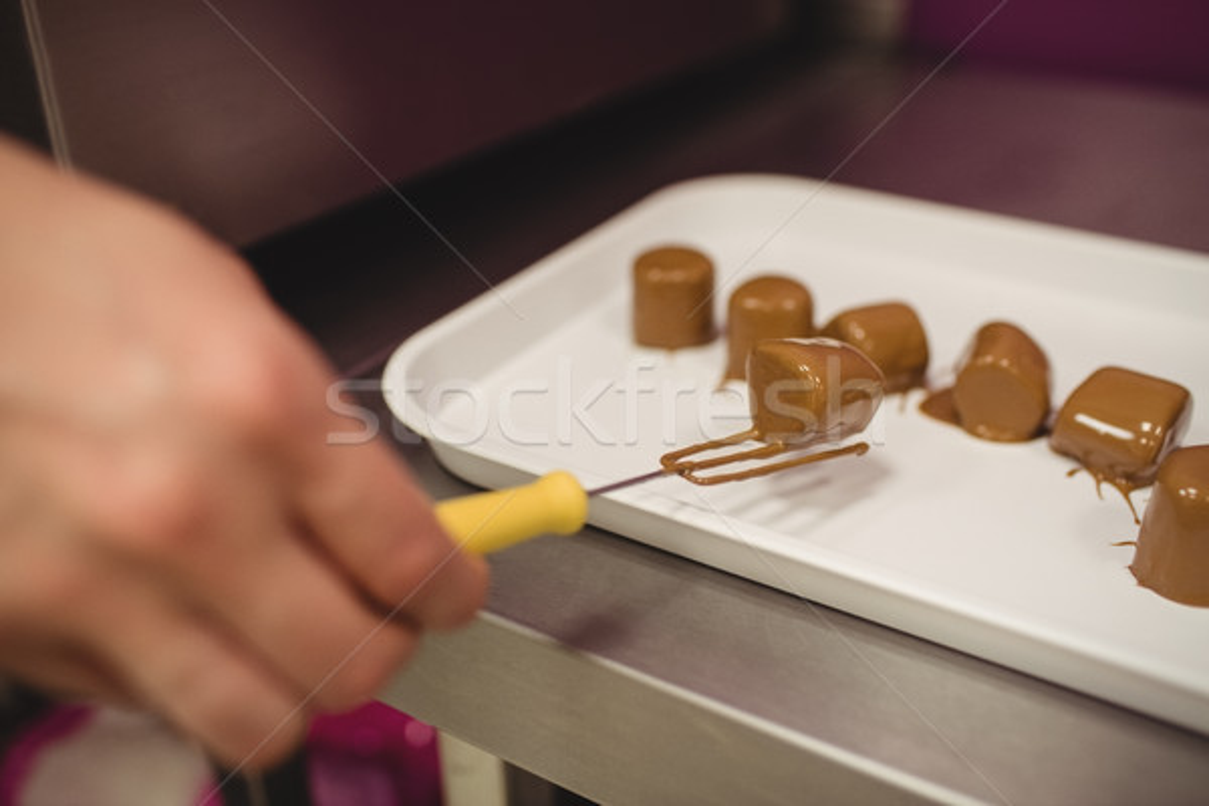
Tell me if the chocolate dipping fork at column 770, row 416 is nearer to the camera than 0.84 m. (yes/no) yes
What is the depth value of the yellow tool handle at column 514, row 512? The yellow tool handle at column 514, row 512 is at a depth of 0.39 m.
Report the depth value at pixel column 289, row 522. The camera is separated from pixel column 289, row 522 by 0.32 m.
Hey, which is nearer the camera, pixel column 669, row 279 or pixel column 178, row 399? Between pixel column 669, row 279 and pixel column 178, row 399, the one closer to the camera is pixel column 178, row 399.
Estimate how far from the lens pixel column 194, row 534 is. The distance between the lens and pixel column 194, row 534 is 0.30 m.
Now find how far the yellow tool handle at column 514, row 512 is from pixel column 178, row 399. The estimated distance from the yellow tool handle at column 514, row 512 to pixel column 178, row 399 is 0.11 m.
